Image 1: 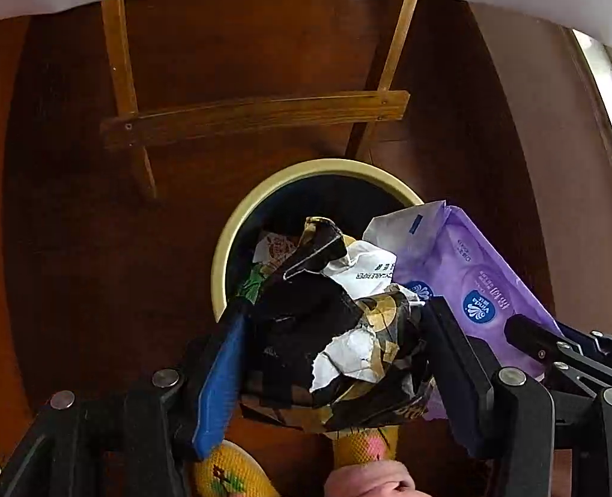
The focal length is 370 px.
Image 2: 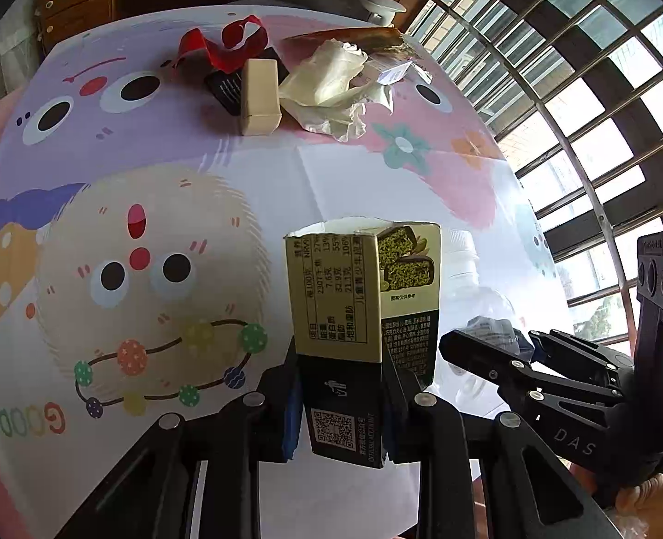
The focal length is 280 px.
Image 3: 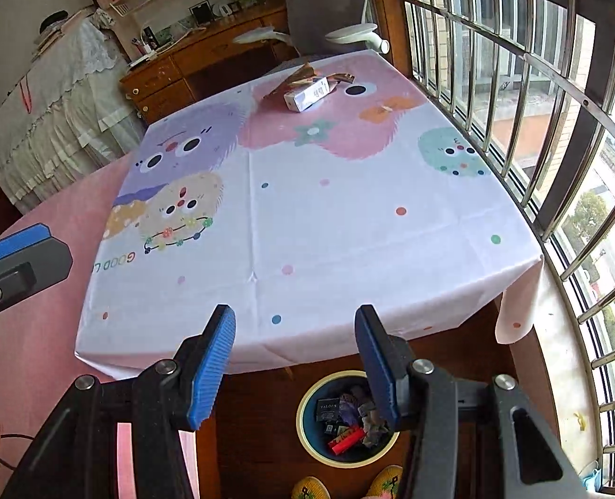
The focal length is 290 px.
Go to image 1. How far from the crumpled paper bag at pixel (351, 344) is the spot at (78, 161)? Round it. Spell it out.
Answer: sixty-six centimetres
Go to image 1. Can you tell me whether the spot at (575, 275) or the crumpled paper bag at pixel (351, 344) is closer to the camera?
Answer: the crumpled paper bag at pixel (351, 344)
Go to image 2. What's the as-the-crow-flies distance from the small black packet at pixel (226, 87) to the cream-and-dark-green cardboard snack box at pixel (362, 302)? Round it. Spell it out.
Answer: twenty-six centimetres
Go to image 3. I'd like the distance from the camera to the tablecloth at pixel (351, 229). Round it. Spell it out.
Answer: thirty-six centimetres
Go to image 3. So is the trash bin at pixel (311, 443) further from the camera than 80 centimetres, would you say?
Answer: no
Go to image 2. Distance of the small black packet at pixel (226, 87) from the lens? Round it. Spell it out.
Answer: twenty-two centimetres
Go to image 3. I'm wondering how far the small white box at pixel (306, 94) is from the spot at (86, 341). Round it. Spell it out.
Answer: sixty-two centimetres
